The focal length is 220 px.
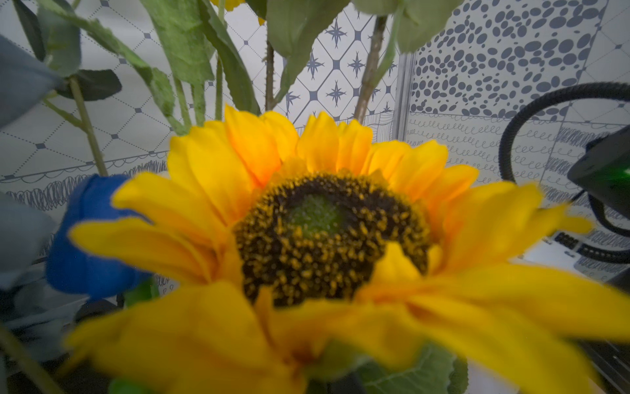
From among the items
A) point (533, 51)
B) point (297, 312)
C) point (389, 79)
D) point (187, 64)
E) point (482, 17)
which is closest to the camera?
point (297, 312)

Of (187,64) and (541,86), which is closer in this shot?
(187,64)

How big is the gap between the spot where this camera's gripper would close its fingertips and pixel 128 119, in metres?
0.348

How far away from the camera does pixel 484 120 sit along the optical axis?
520mm

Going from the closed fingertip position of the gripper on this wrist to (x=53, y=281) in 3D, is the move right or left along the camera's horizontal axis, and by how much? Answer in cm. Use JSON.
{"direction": "left", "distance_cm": 8.2}

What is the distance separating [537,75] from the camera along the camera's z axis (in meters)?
0.432

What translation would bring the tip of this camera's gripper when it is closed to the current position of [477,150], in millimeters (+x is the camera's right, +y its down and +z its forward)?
(415, -145, 454)

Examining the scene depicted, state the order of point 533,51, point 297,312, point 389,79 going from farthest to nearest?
1. point 389,79
2. point 533,51
3. point 297,312

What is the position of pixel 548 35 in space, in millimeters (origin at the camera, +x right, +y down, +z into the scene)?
(441, -271, 408)

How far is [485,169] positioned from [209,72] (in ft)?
2.139

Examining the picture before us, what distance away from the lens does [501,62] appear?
469 mm

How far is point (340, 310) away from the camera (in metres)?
0.060

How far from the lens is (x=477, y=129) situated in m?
0.536

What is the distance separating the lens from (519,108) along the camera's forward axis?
0.466m

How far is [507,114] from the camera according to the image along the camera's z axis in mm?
485

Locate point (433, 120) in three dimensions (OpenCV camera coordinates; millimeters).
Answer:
(340, -185, 610)

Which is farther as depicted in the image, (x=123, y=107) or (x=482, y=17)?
(x=482, y=17)

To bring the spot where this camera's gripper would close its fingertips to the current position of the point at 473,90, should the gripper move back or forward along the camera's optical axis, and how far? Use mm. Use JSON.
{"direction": "forward", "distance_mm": 425}

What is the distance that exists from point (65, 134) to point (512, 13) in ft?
2.509

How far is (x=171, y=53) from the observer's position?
0.107 metres

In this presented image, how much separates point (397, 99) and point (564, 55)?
324 mm

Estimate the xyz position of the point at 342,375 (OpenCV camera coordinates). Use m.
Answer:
(0.009, 0.048, 0.062)

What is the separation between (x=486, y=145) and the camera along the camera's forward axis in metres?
0.532

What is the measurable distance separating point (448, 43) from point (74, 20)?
2.214 ft

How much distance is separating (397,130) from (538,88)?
308mm

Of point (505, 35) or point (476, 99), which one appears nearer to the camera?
point (505, 35)

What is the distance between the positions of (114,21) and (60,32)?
24.5 cm
